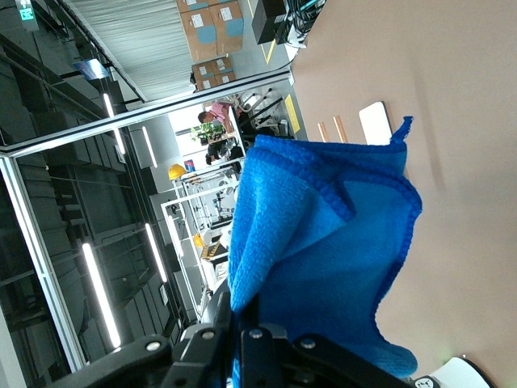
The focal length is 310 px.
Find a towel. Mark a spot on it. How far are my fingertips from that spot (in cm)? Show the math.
Where the fingertips would meet: pixel (239, 309), depth ≈ 16.4 cm
Towel: pixel (327, 212), depth ≈ 13.8 cm
Forward = object depth − fingertip depth = 13.8 − 16.4 = -2.6 cm
Right of the fingertips ≈ 4.0 cm
Down from the fingertips ≈ -5.2 cm
Straight-line distance = √(forward² + right² + down²) = √((-2.6)² + 4.0² + (-5.2)²) = 7.1 cm
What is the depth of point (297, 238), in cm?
14.6
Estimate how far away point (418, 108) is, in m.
0.618
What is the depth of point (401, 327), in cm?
98.7
